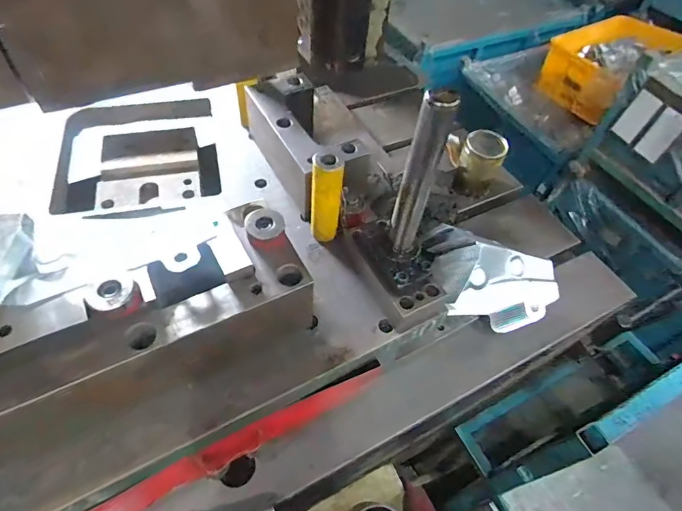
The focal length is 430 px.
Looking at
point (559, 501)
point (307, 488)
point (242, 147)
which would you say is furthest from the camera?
point (559, 501)

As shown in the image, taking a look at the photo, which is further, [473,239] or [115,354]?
[473,239]

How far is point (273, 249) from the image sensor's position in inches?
19.47

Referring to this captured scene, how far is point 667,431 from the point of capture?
1.187 metres

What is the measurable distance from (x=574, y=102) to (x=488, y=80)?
1.414 ft

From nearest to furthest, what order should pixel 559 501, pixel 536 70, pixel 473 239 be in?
pixel 473 239 < pixel 559 501 < pixel 536 70

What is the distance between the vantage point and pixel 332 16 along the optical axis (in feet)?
1.684

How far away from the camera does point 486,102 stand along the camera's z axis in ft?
6.630

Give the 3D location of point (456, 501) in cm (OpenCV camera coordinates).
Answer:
(32.8, 70.1, 122.9)

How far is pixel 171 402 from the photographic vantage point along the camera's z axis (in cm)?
48.6

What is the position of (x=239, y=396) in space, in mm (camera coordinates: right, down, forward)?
(-121, 169, 516)

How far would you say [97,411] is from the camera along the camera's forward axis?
1.494ft

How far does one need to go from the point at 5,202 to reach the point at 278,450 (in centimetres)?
53.9

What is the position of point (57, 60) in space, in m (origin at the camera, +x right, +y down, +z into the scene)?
(-0.121, -0.083, 0.184)

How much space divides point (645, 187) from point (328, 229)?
146.6cm

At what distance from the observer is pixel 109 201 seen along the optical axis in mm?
723

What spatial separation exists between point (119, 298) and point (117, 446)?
174 mm

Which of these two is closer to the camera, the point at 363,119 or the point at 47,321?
the point at 47,321

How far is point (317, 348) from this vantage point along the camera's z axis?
539mm

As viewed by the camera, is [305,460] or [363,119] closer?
[305,460]

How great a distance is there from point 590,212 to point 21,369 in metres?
1.895

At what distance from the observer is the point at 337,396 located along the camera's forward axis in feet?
1.918

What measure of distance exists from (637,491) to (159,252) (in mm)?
1178
